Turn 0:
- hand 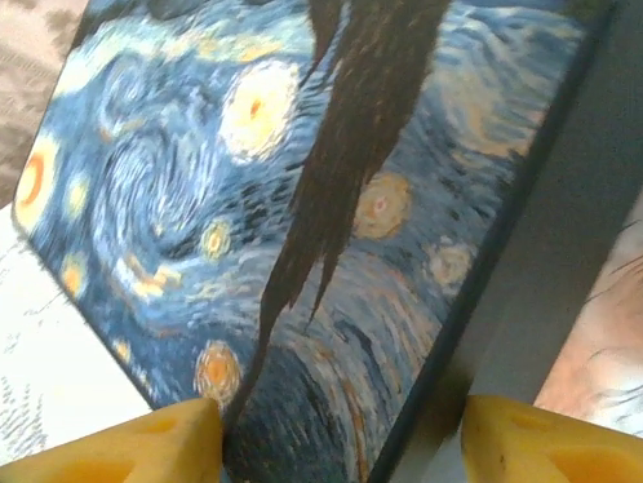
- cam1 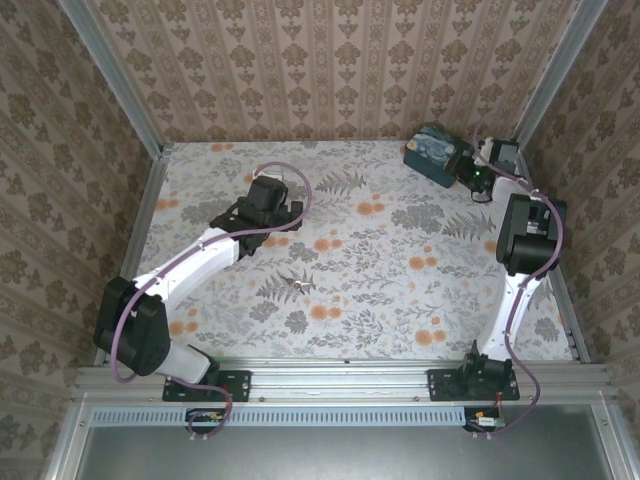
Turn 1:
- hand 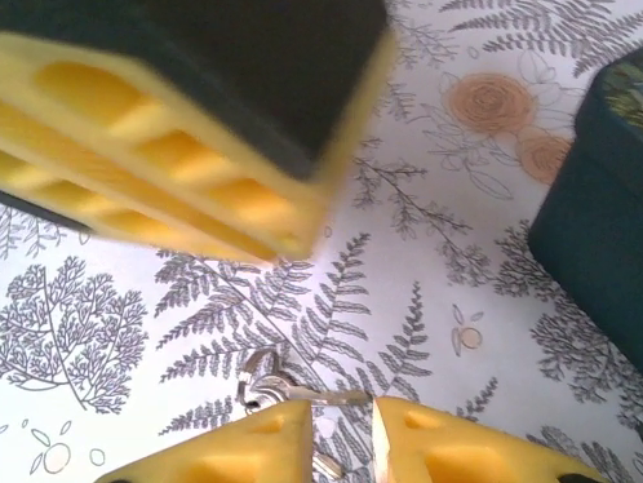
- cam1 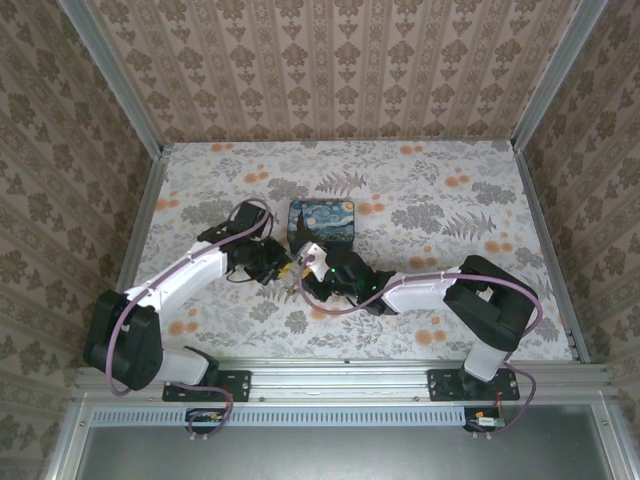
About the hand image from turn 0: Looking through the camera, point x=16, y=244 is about thirty-six centimetres away.
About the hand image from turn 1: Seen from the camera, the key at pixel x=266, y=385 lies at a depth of seventeen centimetres.
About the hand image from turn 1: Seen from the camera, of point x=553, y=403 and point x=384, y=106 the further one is point x=384, y=106.
